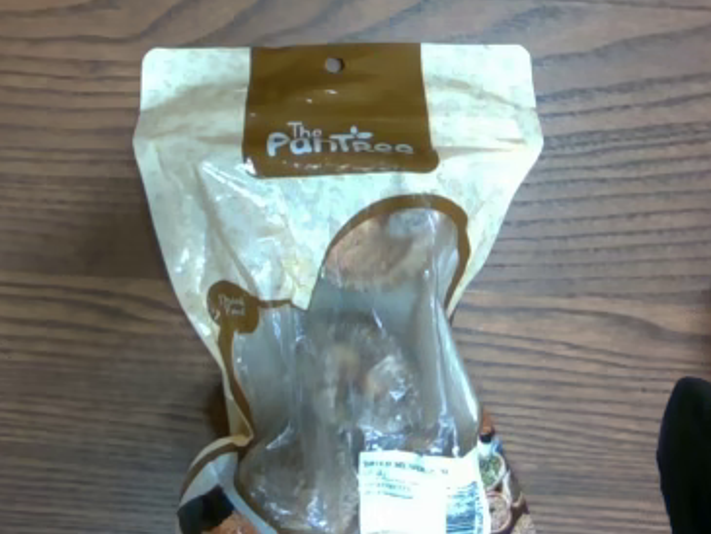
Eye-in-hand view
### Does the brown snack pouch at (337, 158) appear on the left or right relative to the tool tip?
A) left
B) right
B

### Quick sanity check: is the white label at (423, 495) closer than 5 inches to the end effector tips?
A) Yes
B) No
B

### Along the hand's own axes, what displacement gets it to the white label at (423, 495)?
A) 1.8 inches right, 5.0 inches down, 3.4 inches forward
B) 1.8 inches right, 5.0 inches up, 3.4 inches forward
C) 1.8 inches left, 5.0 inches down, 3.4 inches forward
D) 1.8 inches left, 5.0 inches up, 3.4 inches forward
A

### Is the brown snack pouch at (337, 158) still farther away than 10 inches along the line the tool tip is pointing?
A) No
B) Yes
A

